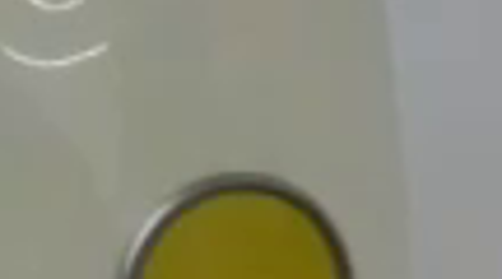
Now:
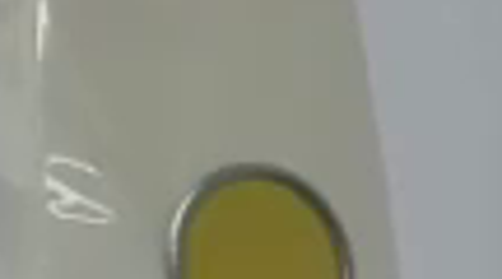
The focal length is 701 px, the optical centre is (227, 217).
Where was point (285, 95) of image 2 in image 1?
moved
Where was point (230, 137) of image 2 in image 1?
moved
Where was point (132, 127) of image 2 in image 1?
moved
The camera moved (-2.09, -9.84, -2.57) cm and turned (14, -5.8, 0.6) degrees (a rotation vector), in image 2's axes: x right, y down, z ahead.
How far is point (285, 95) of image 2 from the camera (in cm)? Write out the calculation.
Match in image 1: it moved, so can't triangulate
Depth by eye ≈ 9.5 cm
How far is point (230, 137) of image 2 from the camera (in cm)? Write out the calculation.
Match in image 1: it moved, so can't triangulate
Depth by eye ≈ 9.2 cm
